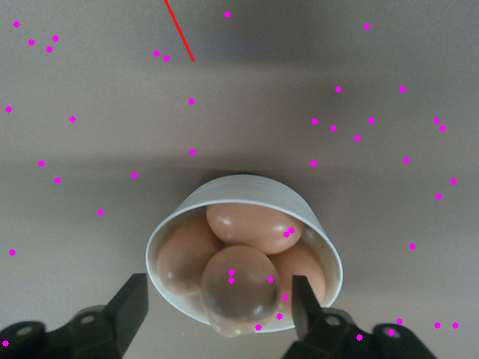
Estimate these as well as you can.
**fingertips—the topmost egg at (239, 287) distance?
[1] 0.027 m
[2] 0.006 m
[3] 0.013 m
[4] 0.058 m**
[1] 0.027 m

